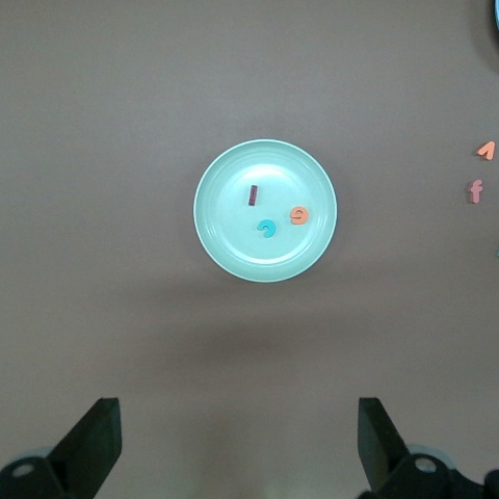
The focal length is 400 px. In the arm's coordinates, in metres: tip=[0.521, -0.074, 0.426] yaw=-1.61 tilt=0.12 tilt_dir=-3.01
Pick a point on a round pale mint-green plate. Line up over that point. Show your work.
Round pale mint-green plate: at (289, 179)
Going straight down, the gripper lands at: (253, 238)
Offset right in the image ≈ 0.054 m
Offset up in the image ≈ 0.082 m
Image right, in the arm's axes = (cos(yaw), sin(yaw)) = (cos(-1.61), sin(-1.61)) = (-0.039, -0.999)
Image up, in the arm's axes = (-sin(yaw), cos(yaw)) = (0.999, -0.039)
Move = offset right * image right + offset up * image up = 0.054 * (-0.039, -0.999) + 0.082 * (0.999, -0.039) = (0.080, -0.057) m
Target = tip + move = (0.521, -0.074) + (0.080, -0.057) = (0.601, -0.131) m
Length of the move = sqrt(0.080^2 + (-0.057)^2) = 0.098 m
Lined up before the move (within 0.02 m)? 0.098 >= 0.02, so no
